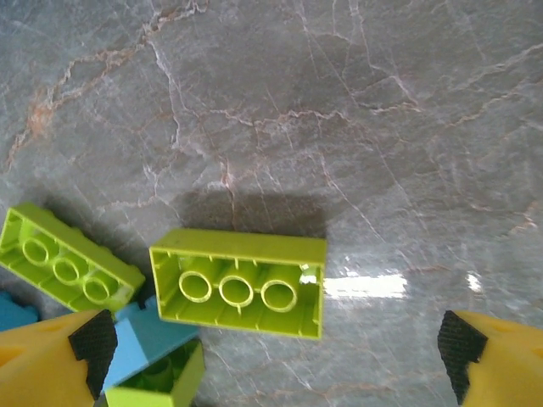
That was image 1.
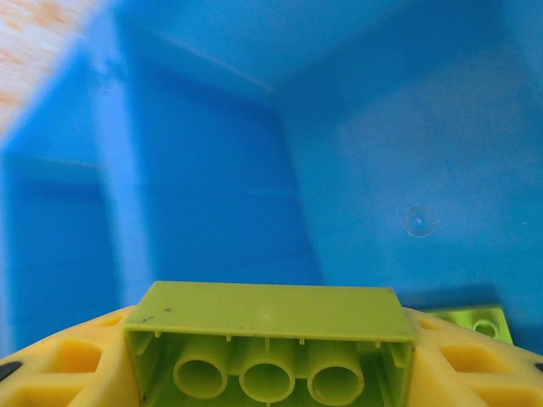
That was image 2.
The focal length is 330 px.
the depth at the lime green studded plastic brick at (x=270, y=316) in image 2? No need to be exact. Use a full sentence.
From where the picture was taken, the lime green studded plastic brick at (x=270, y=316) in image 2 is about 7 centimeters away.

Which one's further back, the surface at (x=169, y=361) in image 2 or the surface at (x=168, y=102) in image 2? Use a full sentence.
When the surface at (x=169, y=361) in image 2 and the surface at (x=168, y=102) in image 2 are compared by camera distance, the farther is the surface at (x=168, y=102) in image 2.

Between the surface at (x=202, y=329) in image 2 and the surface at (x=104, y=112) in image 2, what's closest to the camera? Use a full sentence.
The nearer to the camera, of the surface at (x=202, y=329) in image 2 and the surface at (x=104, y=112) in image 2, is the surface at (x=202, y=329) in image 2.

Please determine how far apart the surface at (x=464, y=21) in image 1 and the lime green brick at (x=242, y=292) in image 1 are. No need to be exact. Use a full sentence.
The distance separating the surface at (x=464, y=21) in image 1 and the lime green brick at (x=242, y=292) in image 1 is roughly 12 centimeters.

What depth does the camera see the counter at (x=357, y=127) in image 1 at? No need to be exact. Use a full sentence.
The camera sees the counter at (x=357, y=127) in image 1 at a depth of 12 centimeters.

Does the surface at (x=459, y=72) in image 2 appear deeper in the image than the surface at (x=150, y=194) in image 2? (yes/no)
yes

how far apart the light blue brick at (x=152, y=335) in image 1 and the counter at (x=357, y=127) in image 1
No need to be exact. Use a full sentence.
distance from the light blue brick at (x=152, y=335) in image 1 to the counter at (x=357, y=127) in image 1 is roughly 11 centimeters

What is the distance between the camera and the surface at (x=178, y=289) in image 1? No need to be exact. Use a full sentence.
The surface at (x=178, y=289) in image 1 sits 13 centimeters from the camera.

